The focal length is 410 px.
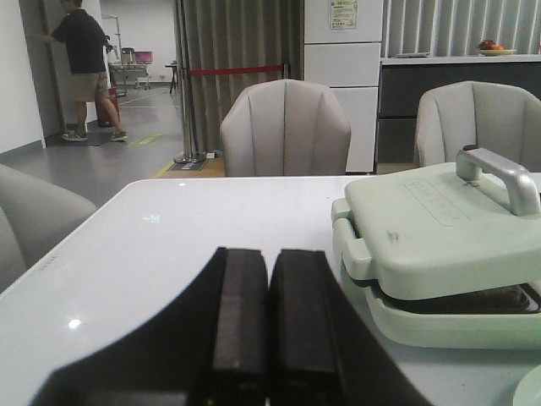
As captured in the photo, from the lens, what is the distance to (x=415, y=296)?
0.340 meters

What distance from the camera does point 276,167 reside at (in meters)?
1.646

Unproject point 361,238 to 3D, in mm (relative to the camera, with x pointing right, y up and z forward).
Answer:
(91, -55, 418)

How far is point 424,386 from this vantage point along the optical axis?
1.140 feet

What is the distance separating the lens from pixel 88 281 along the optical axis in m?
0.532

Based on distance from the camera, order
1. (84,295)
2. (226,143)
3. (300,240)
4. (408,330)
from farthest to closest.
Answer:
(226,143) → (300,240) → (84,295) → (408,330)

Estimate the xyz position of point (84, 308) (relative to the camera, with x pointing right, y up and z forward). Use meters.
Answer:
(-0.212, -0.141, 0.474)

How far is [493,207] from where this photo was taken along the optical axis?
0.398 metres

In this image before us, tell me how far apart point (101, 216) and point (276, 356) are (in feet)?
2.408

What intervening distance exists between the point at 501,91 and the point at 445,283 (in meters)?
1.225

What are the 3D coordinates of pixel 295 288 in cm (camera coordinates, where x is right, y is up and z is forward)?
(0.5, -2.4, 9.4)

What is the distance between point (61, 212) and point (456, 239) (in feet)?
2.154

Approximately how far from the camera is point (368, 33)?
3.066m

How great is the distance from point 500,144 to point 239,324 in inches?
57.41

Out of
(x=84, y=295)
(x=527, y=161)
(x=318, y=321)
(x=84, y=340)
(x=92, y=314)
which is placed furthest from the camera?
(x=527, y=161)

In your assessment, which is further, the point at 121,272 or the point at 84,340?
the point at 121,272

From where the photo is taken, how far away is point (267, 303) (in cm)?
9.1

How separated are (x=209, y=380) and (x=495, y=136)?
1.472 metres

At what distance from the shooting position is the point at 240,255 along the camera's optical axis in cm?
11.2

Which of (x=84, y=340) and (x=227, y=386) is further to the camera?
(x=84, y=340)

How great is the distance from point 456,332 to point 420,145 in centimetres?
98.2

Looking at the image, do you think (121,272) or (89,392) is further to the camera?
(121,272)

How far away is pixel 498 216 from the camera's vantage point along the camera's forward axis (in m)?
0.380
